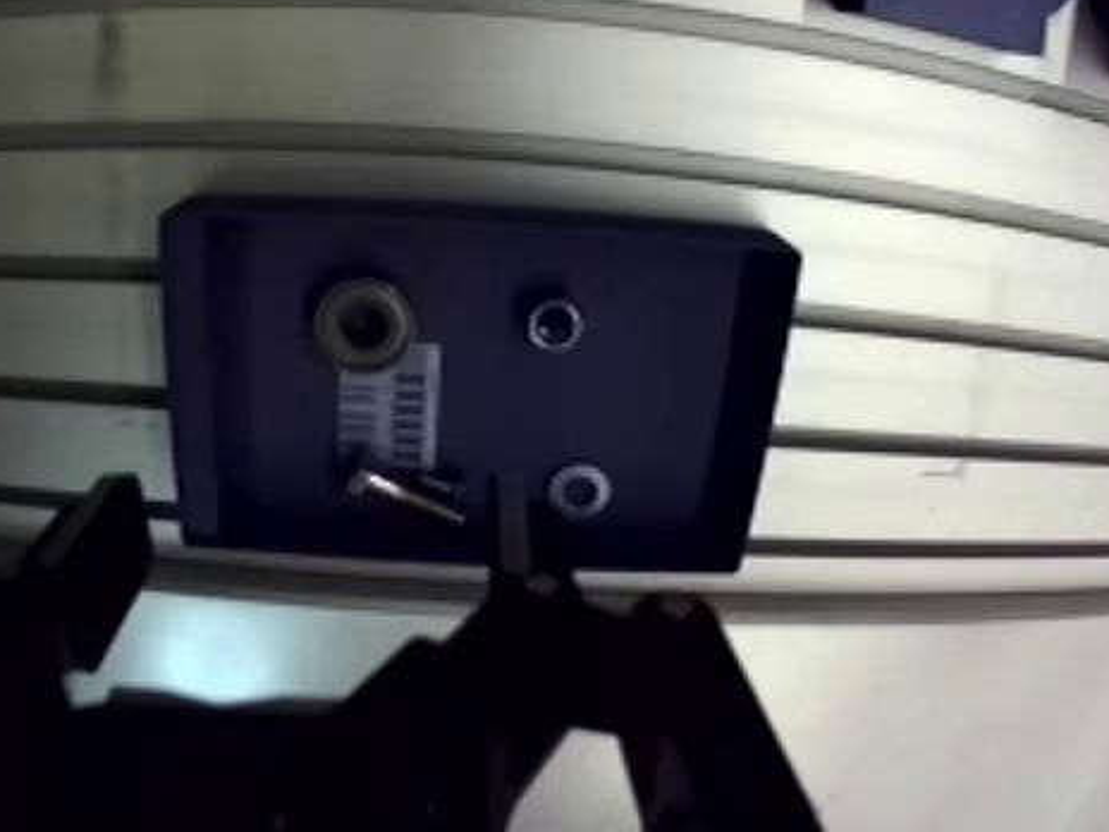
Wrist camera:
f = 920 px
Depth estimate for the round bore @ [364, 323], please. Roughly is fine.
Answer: 12 in
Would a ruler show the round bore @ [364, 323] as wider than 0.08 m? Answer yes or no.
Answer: no
